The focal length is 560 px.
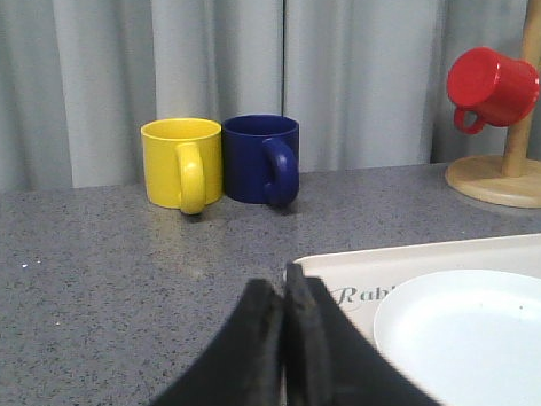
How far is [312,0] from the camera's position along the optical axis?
64.3cm

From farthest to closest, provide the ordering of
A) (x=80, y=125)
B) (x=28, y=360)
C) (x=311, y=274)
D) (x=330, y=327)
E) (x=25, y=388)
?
(x=80, y=125) → (x=311, y=274) → (x=28, y=360) → (x=25, y=388) → (x=330, y=327)

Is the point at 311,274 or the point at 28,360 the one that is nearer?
the point at 28,360

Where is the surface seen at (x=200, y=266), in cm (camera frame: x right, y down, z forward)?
(-6.3, 5.7, 50.6)

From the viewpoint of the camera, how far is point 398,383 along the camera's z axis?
0.076 m

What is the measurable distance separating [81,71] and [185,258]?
0.867 ft

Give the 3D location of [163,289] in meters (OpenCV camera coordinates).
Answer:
(-0.089, 0.072, 0.471)

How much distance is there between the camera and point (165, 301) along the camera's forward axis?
1.499 feet

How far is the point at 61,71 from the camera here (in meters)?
0.635

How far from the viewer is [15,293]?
47.1cm

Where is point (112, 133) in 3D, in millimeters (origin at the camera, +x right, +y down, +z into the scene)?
(-188, -83, 673)

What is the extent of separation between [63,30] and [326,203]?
0.344 meters

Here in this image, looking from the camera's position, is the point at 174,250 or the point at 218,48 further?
the point at 218,48

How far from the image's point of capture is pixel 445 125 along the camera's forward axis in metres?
0.738

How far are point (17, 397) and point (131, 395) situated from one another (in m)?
0.071

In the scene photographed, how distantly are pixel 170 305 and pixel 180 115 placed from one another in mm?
288

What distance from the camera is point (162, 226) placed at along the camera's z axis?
22.95 inches

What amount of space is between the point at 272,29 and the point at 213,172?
183mm

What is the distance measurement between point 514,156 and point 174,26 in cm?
42.1

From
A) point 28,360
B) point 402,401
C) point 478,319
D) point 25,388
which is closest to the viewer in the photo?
point 402,401

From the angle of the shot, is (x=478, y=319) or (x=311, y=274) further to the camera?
(x=311, y=274)

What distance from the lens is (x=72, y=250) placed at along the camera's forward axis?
21.20 inches

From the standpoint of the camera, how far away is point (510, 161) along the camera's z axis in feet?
2.177
